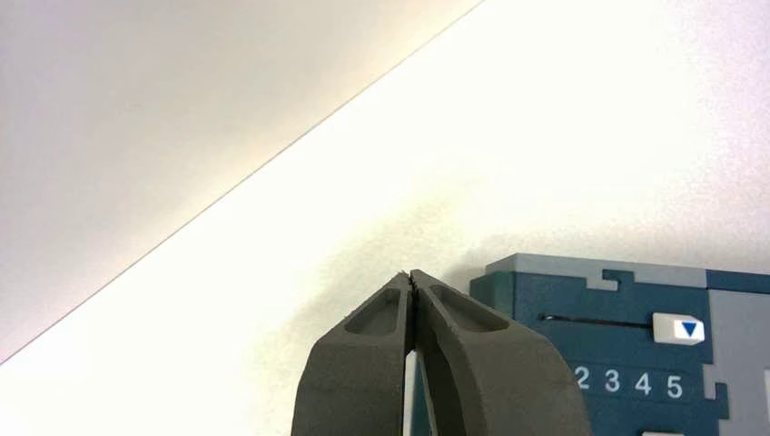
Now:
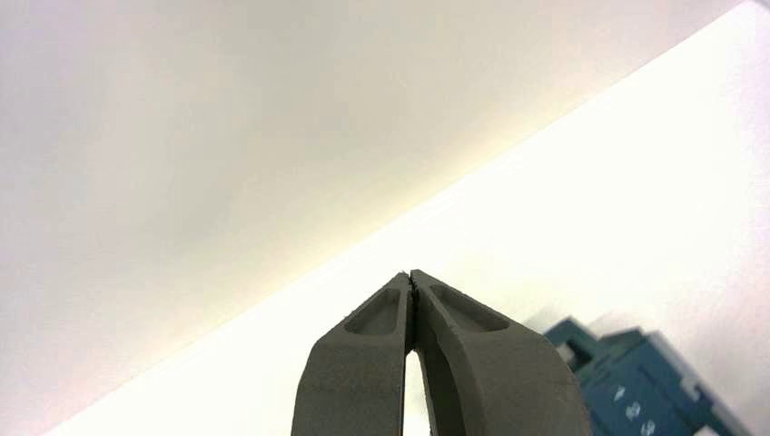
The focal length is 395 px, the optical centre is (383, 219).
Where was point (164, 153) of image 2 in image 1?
out of view
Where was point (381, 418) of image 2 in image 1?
on the gripper
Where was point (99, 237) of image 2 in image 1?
out of view
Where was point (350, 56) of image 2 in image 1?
out of view
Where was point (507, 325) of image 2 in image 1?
on the gripper
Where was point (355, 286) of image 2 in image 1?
[155, 316]
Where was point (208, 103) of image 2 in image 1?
out of view
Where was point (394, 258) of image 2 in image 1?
[214, 265]
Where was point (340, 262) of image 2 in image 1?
[131, 281]
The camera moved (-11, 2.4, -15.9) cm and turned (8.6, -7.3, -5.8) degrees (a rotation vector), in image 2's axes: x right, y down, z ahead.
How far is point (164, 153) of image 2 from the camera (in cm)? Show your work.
Match in image 1: out of view, so can't triangulate
Estimated depth ≈ 25.5 cm
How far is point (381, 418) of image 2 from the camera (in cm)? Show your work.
Match in image 1: it moves with the camera, so can't triangulate
Estimated depth ≈ 6.8 cm
